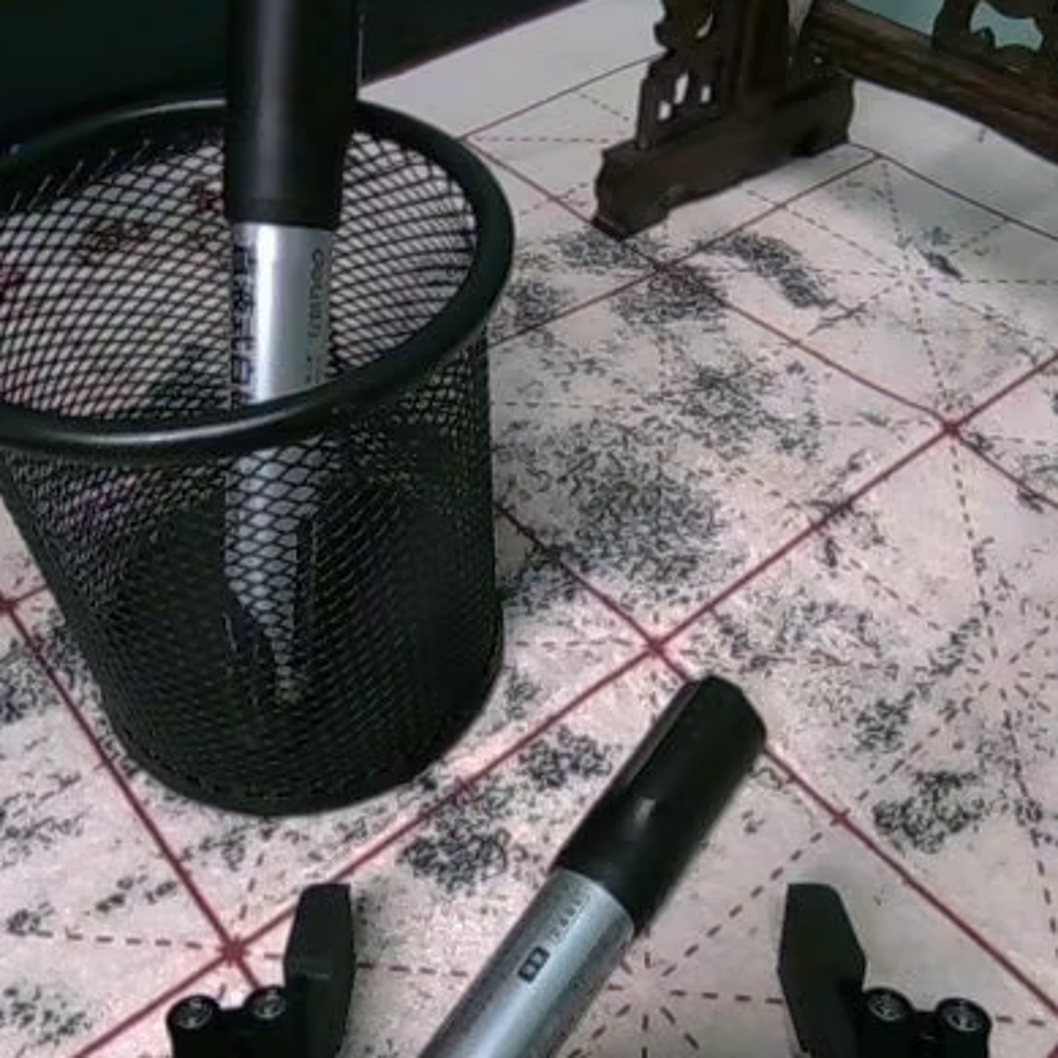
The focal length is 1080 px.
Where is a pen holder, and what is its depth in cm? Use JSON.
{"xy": [300, 610], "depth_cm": 15.6}
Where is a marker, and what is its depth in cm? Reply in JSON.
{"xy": [594, 901], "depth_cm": 16.9}
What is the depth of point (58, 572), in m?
0.156
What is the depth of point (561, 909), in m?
0.168
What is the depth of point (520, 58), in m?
0.395
